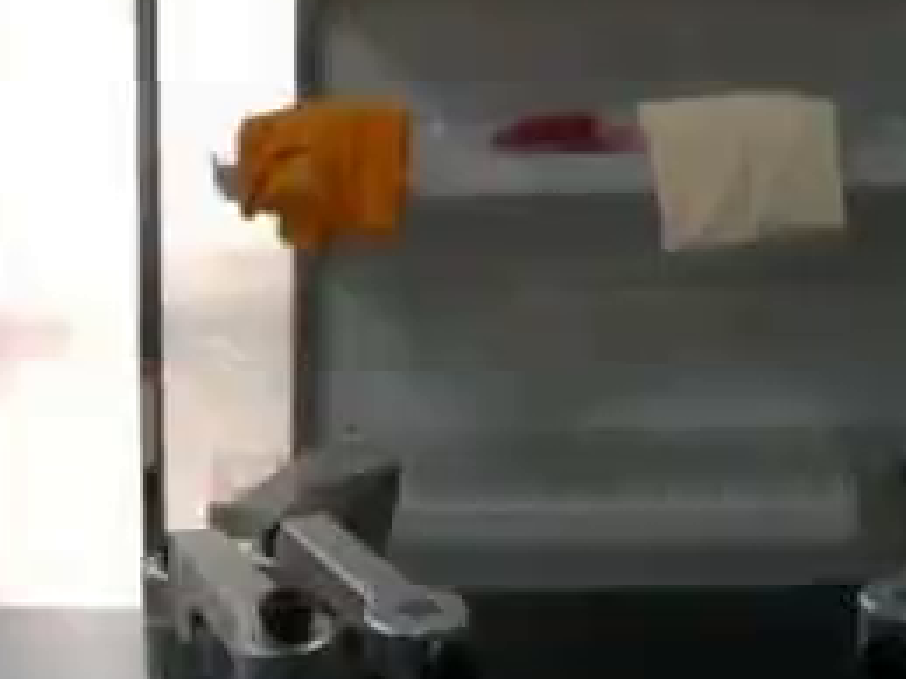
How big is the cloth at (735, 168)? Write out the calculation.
True size ~ 18.9 cm
Opposite edges: (655, 178), (839, 157)
Size in pixels = sqrt((839 - 655)**2 + (178 - 157)**2) = 185 px
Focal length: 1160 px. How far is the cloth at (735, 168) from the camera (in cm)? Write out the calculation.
Distance = focal length * true size / size in pixels = 1160 * 18.9 / 185 = 118.5 cm
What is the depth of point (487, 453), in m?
1.43
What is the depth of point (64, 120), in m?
1.88
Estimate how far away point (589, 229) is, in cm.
156.2
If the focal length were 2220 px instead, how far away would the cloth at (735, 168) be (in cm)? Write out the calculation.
Distance = focal length * true size / size in pixels = 2220 * 18.9 / 185 = 226.8 cm
